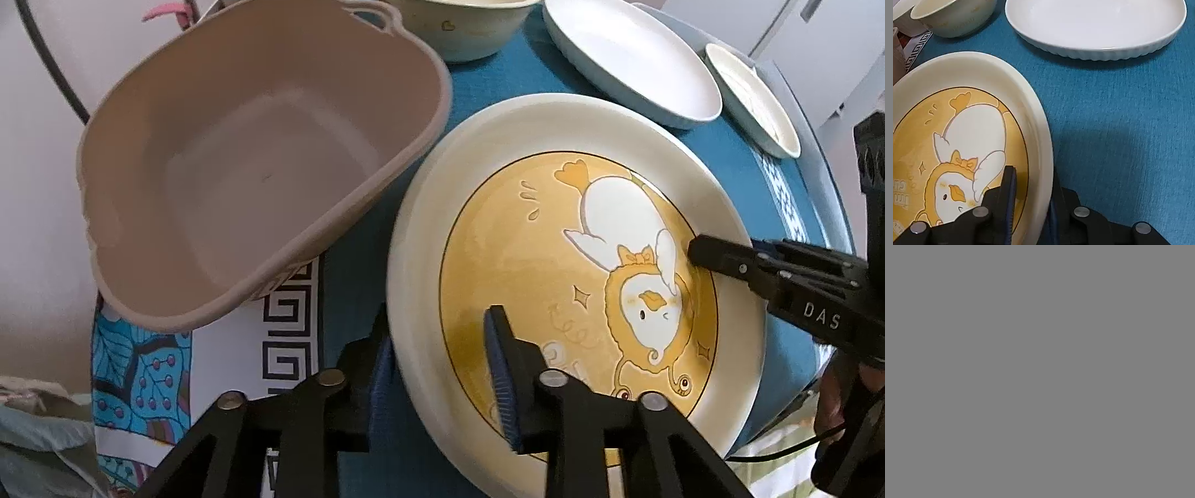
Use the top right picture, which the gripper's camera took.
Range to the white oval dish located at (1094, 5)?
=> 0.173 metres
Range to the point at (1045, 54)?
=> 0.165 metres
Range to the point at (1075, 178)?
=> 0.117 metres
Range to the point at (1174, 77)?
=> 0.131 metres
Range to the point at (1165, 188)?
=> 0.102 metres
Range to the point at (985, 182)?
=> 0.121 metres
